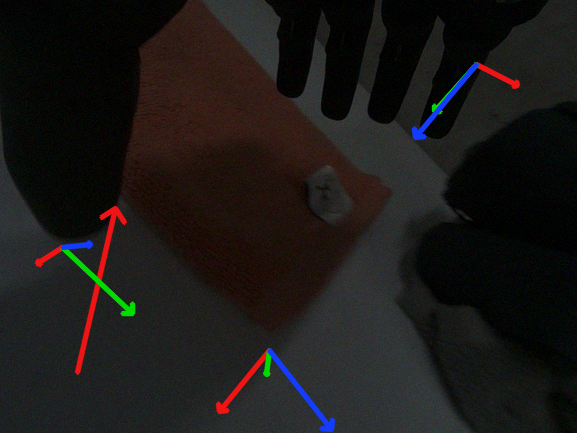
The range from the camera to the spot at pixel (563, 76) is 47 centimetres.
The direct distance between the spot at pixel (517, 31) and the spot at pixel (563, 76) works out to 9 centimetres.
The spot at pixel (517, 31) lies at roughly 48 centimetres from the camera.
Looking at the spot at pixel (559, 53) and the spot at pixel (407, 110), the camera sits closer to the spot at pixel (559, 53).
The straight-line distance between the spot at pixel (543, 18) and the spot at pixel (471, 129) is 16 centimetres.
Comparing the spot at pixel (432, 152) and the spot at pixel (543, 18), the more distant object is the spot at pixel (432, 152).
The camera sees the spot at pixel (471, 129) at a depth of 54 centimetres.
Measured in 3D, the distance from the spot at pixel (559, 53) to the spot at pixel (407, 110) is 20 centimetres.
